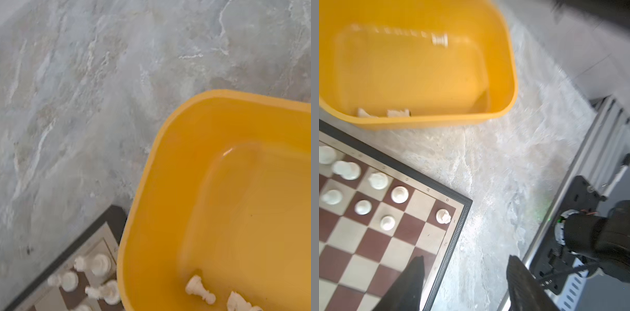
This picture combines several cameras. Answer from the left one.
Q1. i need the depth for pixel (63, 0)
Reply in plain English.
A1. The camera is separated from pixel (63, 0) by 52.3 centimetres.

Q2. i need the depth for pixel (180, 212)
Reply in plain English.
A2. The camera is separated from pixel (180, 212) by 32.2 centimetres.

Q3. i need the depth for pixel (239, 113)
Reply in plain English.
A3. The camera is separated from pixel (239, 113) by 28.4 centimetres.

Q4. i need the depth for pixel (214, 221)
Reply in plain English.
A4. The camera is separated from pixel (214, 221) by 31.9 centimetres.

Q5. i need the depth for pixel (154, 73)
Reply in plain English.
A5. The camera is separated from pixel (154, 73) by 40.8 centimetres.

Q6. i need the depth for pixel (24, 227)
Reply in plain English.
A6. The camera is separated from pixel (24, 227) by 45.4 centimetres.

